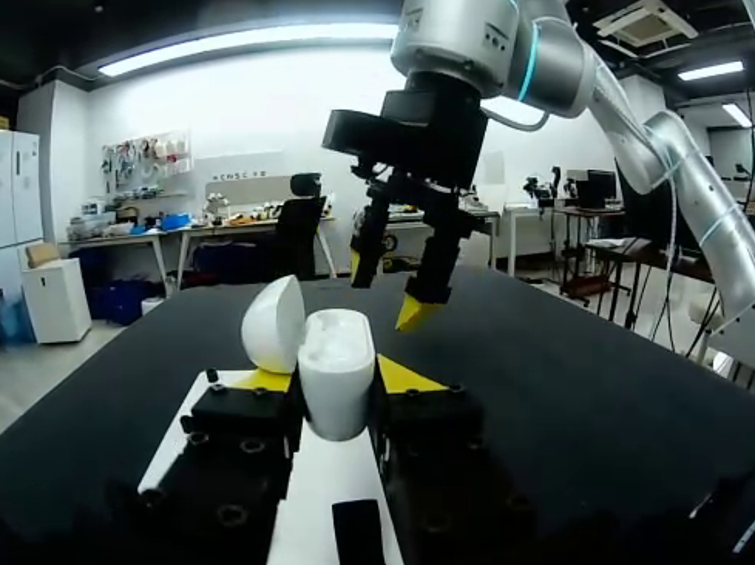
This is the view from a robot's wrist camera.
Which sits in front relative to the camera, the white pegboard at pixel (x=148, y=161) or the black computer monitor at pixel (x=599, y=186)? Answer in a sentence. From the camera's viewpoint, the closer of the white pegboard at pixel (x=148, y=161) and the black computer monitor at pixel (x=599, y=186) is the black computer monitor.
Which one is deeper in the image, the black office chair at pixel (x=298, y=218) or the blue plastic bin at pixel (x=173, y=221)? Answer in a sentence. Of the two, the blue plastic bin at pixel (x=173, y=221) and the black office chair at pixel (x=298, y=218), the farther is the blue plastic bin.
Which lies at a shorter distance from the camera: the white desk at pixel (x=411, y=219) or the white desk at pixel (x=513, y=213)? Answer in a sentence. Comparing the white desk at pixel (x=411, y=219) with the white desk at pixel (x=513, y=213), the nearer to the camera is the white desk at pixel (x=411, y=219).
